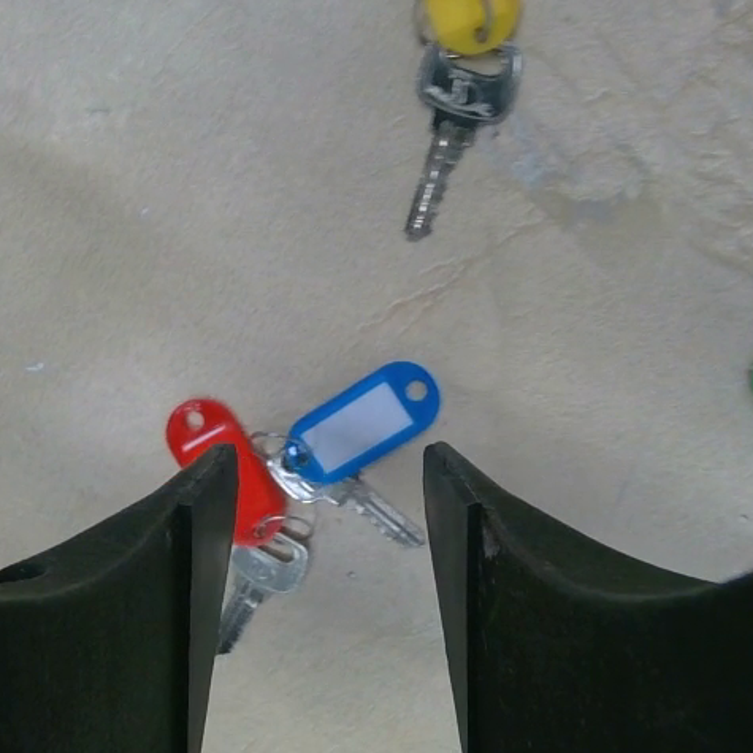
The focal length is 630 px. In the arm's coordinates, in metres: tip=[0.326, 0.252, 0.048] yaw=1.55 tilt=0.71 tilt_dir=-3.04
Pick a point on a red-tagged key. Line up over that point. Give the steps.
Red-tagged key: pixel (202, 424)
Spot straight below the gripper: (341, 422)
Error right in the picture ≈ -0.042 m
Error up in the picture ≈ -0.002 m
Picture right, in the arm's axes = (cos(yaw), sin(yaw)) = (cos(1.55), sin(1.55)) = (0.021, 1.000)
Picture up, in the arm's axes = (-sin(yaw), cos(yaw)) = (-1.000, 0.021)
Move = error right × picture right + error up × picture up = -0.042 × (0.021, 1.000) + (-0.002) × (-1.000, 0.021) = (0.001, -0.042) m
Target = tip + move = (0.326, 0.252) + (0.001, -0.042) = (0.327, 0.210) m
Distance to move = √(0.001² + (-0.042)²) = 0.042 m
Lined up to begin with (within 0.02 m)? 0.042 ≥ 0.02, so no
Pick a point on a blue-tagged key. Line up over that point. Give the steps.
Blue-tagged key: pixel (392, 405)
Spot straight below the gripper: (341, 422)
Error right in the picture ≈ 0.014 m
Error up in the picture ≈ 0.005 m
Picture right, in the arm's axes = (cos(yaw), sin(yaw)) = (cos(1.55), sin(1.55)) = (0.021, 1.000)
Picture up, in the arm's axes = (-sin(yaw), cos(yaw)) = (-1.000, 0.021)
Move = error right × picture right + error up × picture up = 0.014 × (0.021, 1.000) + 0.005 × (-1.000, 0.021) = (-0.005, 0.014) m
Target = tip + move = (0.326, 0.252) + (-0.005, 0.014) = (0.321, 0.266) m
Distance to move = √((-0.005)² + 0.014²) = 0.015 m
Lined up to begin with (within 0.02 m)? 0.015 < 0.02, so yes
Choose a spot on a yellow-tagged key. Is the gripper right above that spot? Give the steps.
Yellow-tagged key: pixel (470, 27)
Spot straight below the gripper: (341, 422)
Error right in the picture ≈ 0.032 m
Error up in the picture ≈ 0.102 m
Picture right, in the arm's axes = (cos(yaw), sin(yaw)) = (cos(1.55), sin(1.55)) = (0.021, 1.000)
Picture up, in the arm's axes = (-sin(yaw), cos(yaw)) = (-1.000, 0.021)
Move = error right × picture right + error up × picture up = 0.032 × (0.021, 1.000) + 0.102 × (-1.000, 0.021) = (-0.101, 0.034) m
Target = tip + move = (0.326, 0.252) + (-0.101, 0.034) = (0.225, 0.286) m
Distance to move = √((-0.101)² + 0.034²) = 0.107 m
Lined up (within 0.02 m)? 0.107 ≥ 0.02, so no
